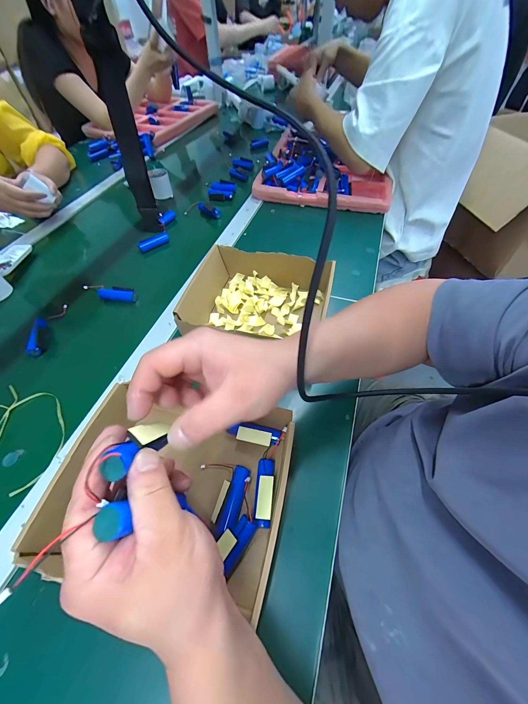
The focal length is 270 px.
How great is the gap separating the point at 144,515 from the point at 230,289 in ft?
1.279

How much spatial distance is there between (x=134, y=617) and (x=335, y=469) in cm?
24.7

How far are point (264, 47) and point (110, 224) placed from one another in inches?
76.69

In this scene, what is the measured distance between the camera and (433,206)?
0.710 meters

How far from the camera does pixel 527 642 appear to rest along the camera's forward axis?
0.499 ft

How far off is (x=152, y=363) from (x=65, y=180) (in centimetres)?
92.6

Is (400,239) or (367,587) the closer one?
(367,587)

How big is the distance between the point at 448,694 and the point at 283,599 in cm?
13.0

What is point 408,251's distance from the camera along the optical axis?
2.512 ft

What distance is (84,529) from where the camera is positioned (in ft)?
0.485

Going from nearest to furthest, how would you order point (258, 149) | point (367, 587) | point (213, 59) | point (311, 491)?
point (367, 587), point (311, 491), point (258, 149), point (213, 59)

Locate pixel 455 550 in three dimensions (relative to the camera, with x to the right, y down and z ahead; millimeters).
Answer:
(145, 150, 207)

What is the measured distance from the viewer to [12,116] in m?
0.714

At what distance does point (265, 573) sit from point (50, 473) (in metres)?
0.268

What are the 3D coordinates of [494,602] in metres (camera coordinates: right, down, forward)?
(0.146, 0.158, 0.173)

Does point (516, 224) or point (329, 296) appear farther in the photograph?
point (516, 224)

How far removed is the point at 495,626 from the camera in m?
0.167

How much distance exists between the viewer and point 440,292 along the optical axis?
0.280m

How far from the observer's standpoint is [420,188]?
66.8 cm

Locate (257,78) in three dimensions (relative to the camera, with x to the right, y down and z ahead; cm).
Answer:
(-3.4, -136.1, 136.0)

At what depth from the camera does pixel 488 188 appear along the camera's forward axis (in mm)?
910

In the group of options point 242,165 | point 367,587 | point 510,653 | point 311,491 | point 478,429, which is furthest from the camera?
point 242,165

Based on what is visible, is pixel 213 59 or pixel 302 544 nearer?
pixel 302 544
